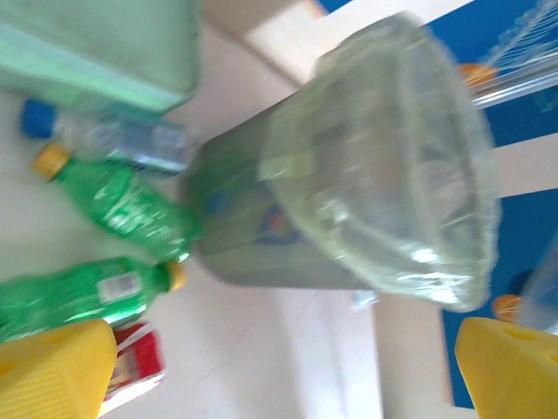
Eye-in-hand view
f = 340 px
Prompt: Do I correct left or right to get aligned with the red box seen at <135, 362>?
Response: left

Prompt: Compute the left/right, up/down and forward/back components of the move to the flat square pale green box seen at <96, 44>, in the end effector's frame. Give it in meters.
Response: left 0.150, up 0.073 and forward 0.232

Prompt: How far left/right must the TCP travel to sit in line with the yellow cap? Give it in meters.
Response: left 0.186

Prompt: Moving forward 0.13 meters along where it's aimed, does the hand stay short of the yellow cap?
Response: Yep

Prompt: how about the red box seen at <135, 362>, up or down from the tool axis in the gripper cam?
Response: down

